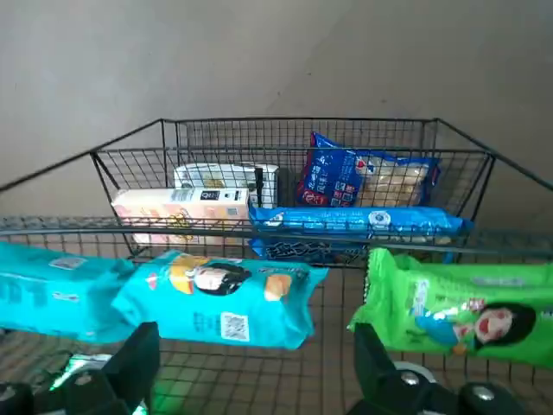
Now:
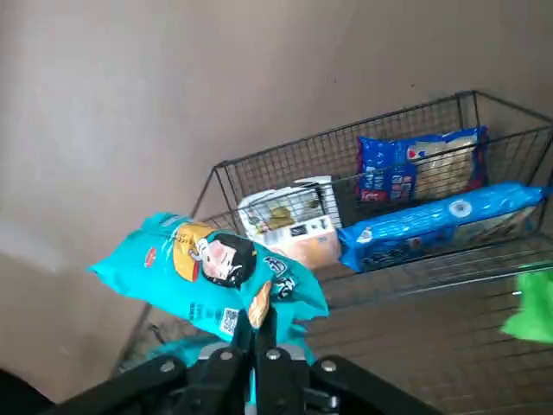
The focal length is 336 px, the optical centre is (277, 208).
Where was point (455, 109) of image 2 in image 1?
[418, 135]
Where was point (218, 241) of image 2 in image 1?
moved
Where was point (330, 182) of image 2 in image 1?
[274, 171]
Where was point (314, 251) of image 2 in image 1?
[221, 221]
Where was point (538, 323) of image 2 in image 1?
[382, 322]
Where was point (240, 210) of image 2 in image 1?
[177, 172]
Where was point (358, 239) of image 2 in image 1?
[267, 221]
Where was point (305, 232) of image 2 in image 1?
[216, 198]
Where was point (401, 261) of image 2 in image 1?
[309, 262]
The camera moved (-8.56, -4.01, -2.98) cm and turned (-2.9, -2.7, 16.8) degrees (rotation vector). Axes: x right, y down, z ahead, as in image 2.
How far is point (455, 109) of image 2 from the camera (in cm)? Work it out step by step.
In image 1: (418, 135)
Lens distortion: small
Without the rotation = (418, 135) rotated by (2.9, 2.7, -16.8) degrees = (408, 74)
Parallax in x = 408 - 455 = -47 px
Pixels from centre = 408 - 277 = 131 px
Depth = (focal length * move right - pixels from centre * move ahead) / parallax = (336 * (-8.56) - 131 * (-2.98)) / (-47) = (-2876.16 - (-390.38)) / (-47) = -2485.78 / (-47) = 52.9 cm
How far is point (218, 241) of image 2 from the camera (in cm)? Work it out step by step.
In image 1: it moved, so can't triangulate
Depth ≈ 15.6 cm
